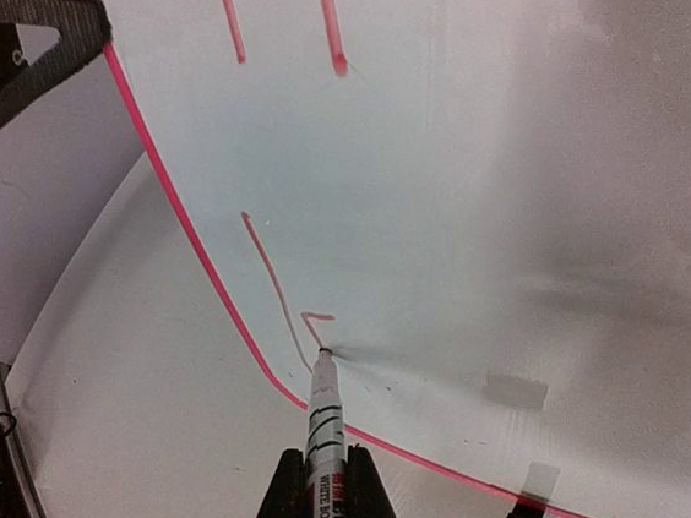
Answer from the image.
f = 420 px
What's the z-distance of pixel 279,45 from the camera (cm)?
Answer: 7.5 cm from the camera.
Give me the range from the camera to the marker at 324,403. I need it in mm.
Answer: It's roughly 112 mm from the lens.
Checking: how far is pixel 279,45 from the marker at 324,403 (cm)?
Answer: Approximately 9.0 cm.
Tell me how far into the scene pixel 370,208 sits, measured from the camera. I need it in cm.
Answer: That's 9.0 cm.
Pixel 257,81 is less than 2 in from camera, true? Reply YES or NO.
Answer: NO
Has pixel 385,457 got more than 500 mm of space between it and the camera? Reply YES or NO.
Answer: NO
